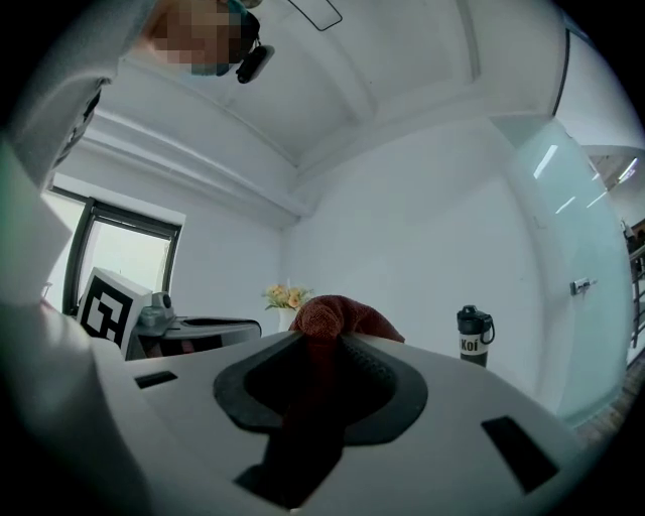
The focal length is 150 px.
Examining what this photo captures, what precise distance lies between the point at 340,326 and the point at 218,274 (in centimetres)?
144.8

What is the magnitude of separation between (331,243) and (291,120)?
77.49 inches

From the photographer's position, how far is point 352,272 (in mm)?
1197

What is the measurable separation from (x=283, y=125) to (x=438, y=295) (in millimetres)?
2750

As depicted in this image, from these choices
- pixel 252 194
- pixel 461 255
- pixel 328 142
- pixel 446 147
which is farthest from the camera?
pixel 328 142

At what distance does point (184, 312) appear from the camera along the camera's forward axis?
905 millimetres

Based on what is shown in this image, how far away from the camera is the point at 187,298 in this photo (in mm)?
954

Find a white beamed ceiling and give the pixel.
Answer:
(384,70)

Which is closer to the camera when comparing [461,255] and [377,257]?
[461,255]

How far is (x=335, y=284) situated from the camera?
127.2 centimetres

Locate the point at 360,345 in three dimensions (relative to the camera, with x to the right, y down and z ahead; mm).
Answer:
(23, 52, 81)

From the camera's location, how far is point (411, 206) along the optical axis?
0.989 meters

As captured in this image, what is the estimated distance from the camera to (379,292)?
1022 millimetres

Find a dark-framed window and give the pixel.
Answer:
[127, 262]

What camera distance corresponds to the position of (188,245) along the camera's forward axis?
1.044 meters

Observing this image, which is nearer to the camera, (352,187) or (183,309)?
(183,309)

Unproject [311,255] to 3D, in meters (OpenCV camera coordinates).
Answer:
(-0.093, -0.010, 1.514)

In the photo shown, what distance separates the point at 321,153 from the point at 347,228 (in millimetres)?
1344

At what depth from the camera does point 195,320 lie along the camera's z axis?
154 mm
